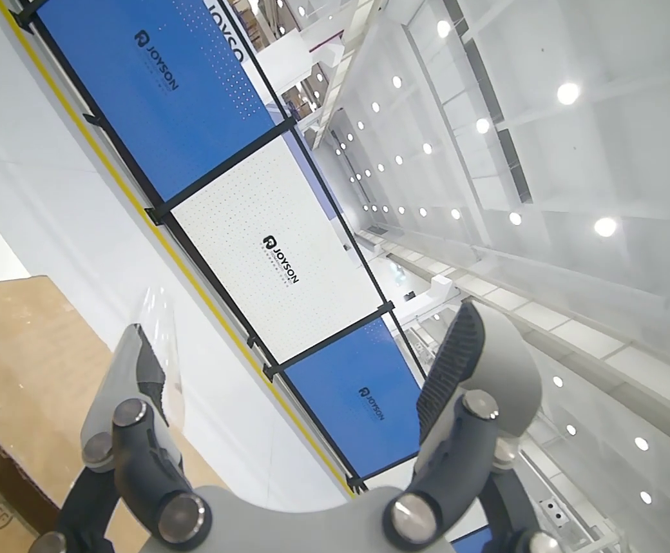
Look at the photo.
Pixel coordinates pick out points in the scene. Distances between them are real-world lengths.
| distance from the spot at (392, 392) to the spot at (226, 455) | 1.594 meters. |
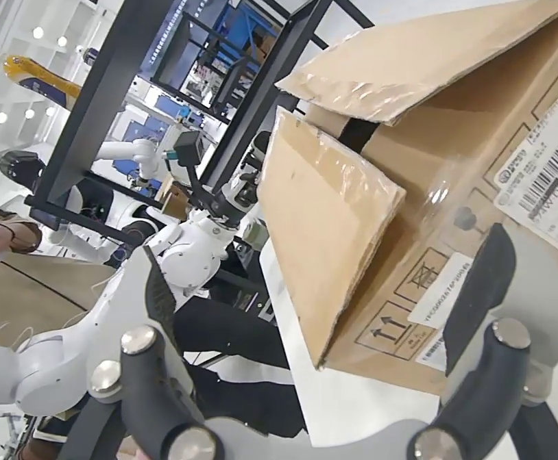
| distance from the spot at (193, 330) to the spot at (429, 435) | 1.033 meters. |
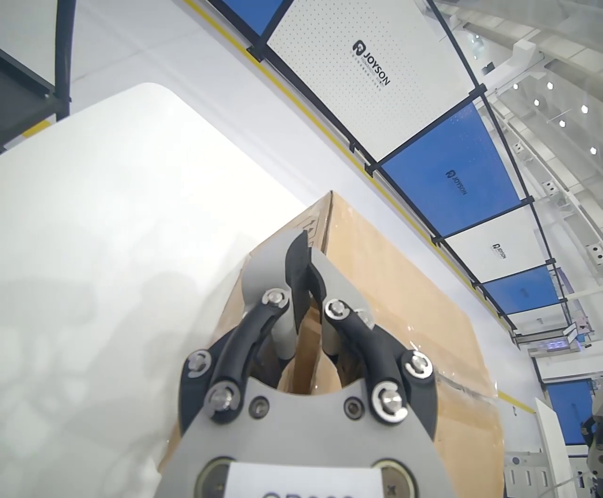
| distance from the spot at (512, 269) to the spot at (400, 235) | 2.244 meters. |
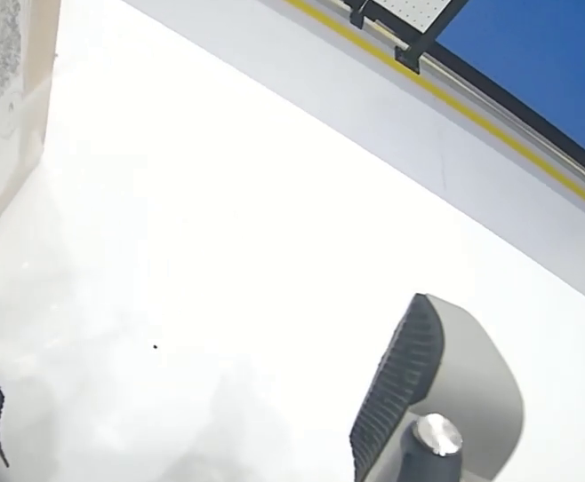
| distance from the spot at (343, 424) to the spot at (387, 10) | 2.213 meters. |
